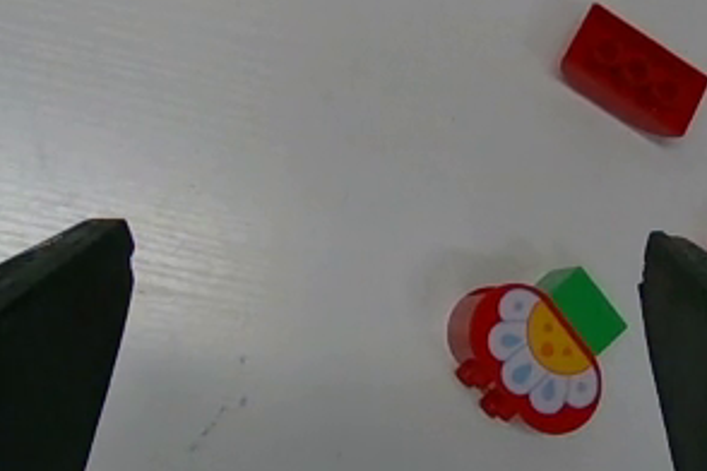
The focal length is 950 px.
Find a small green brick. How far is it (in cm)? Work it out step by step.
Location: (580, 301)
Opposite edges: (555, 270), (612, 339)
Span in pixels = sqrt((612 - 555)^2 + (339 - 270)^2) = 89 px
Physical span ≈ 3.5 cm
Depth = focal length * physical span / span in pixels = 950 * 3.5 / 89 = 37.4 cm
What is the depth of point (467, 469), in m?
0.382
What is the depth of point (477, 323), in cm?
36.2
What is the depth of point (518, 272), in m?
0.402
